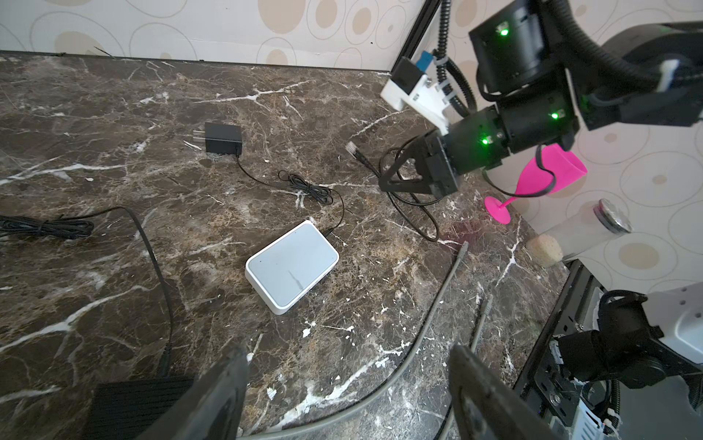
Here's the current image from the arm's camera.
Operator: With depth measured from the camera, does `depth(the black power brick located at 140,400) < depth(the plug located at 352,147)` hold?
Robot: yes
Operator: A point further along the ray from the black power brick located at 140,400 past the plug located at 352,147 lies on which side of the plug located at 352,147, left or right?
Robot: right
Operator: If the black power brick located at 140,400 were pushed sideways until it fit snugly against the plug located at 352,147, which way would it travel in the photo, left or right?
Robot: right
